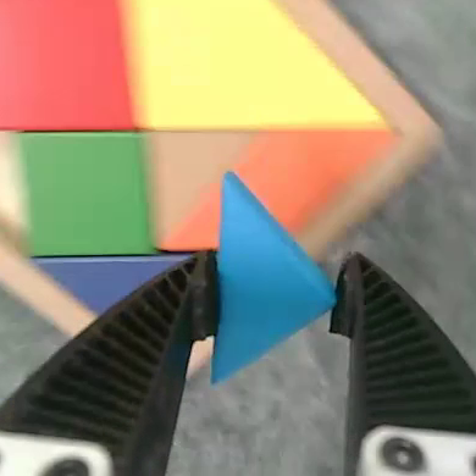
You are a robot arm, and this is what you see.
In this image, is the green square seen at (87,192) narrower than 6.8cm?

Yes.

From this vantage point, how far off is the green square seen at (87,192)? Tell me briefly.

Close to 15.9cm.

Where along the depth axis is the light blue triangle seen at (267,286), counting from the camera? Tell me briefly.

12.3cm, roughly.

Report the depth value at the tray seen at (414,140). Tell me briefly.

It's roughly 16.5cm from the lens.

